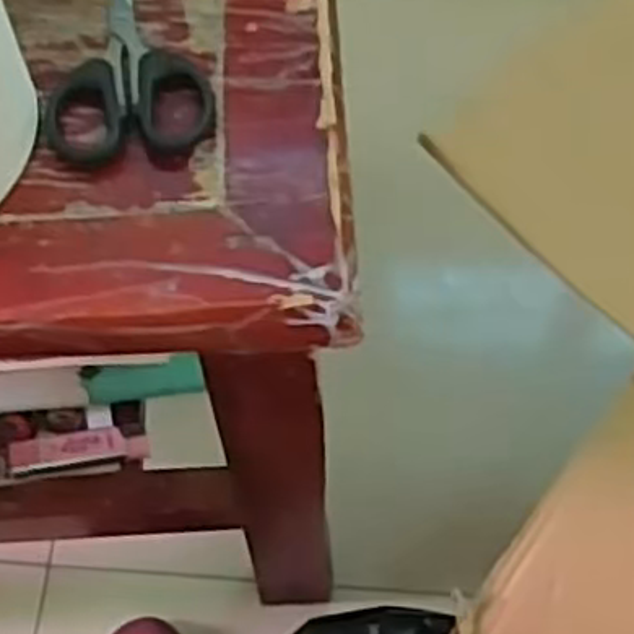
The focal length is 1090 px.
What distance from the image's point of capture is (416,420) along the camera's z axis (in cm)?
76.3

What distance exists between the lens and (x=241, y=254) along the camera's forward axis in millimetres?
410

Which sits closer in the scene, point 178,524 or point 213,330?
point 213,330

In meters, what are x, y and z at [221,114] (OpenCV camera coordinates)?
(-0.039, -0.081, 0.447)

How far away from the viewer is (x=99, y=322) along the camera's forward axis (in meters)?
0.399

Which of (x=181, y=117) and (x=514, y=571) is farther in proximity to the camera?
(x=514, y=571)

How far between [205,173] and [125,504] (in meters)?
0.239

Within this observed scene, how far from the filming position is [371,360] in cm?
76.5

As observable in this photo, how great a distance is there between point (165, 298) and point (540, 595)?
23.6 centimetres

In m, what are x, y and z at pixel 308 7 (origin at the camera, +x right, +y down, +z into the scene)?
(-0.004, -0.130, 0.477)

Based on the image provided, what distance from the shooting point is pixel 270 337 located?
0.407m

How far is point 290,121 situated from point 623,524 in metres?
0.236

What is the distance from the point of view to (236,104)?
45.1 centimetres

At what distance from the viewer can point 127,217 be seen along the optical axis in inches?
16.54

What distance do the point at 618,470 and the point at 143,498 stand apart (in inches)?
10.07

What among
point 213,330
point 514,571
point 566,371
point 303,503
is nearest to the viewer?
point 213,330

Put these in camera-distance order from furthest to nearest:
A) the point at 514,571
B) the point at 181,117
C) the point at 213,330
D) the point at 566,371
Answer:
the point at 566,371 > the point at 514,571 > the point at 181,117 > the point at 213,330

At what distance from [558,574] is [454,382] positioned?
266 mm

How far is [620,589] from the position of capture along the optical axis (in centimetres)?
49.8

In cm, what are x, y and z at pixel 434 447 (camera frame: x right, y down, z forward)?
(8.2, 9.2, 76.1)

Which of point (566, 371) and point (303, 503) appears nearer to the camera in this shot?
point (303, 503)

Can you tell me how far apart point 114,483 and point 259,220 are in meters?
0.246

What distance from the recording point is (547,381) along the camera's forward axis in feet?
2.452
